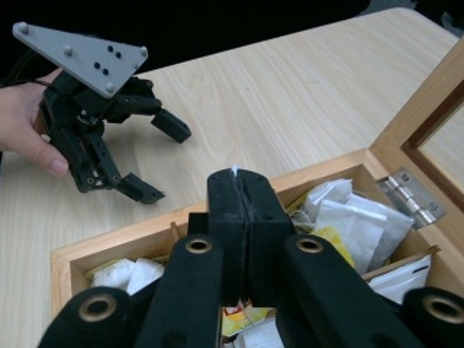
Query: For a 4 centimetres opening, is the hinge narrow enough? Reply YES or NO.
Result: YES
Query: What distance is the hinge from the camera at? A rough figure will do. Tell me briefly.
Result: It's roughly 20 centimetres from the lens.
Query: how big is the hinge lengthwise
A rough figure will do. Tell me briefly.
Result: My estimate is 4 centimetres.
